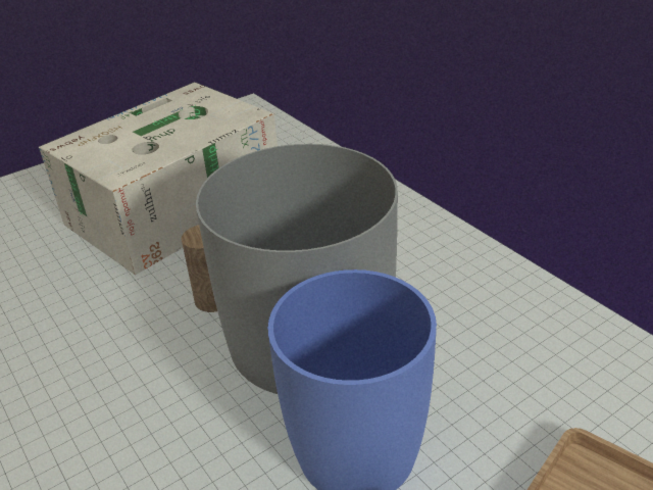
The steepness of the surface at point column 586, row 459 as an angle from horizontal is 0 degrees.
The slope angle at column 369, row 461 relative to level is 85 degrees.
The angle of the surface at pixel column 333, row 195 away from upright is 1 degree.
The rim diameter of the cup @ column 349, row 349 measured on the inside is 69 mm.
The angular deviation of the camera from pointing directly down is 54 degrees.
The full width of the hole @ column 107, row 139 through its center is 14 mm.
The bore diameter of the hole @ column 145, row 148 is 19 mm.
